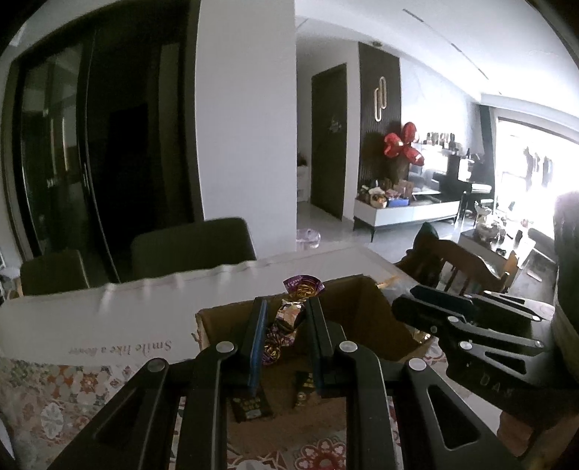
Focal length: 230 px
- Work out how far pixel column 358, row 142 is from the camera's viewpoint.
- 2.362m.
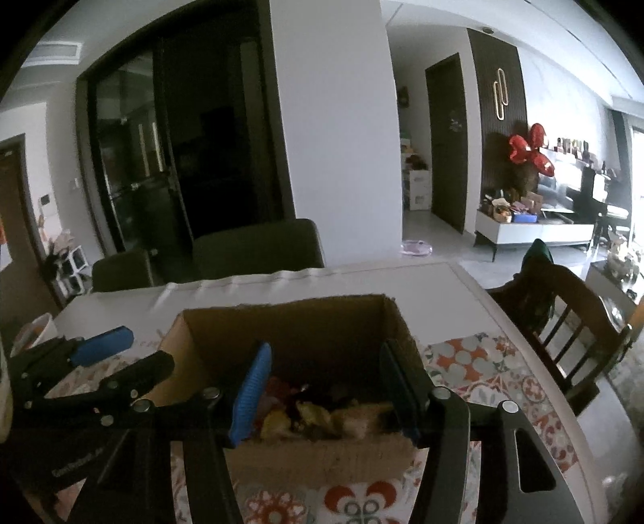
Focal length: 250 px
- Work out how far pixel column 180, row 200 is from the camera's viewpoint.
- 1.331m.
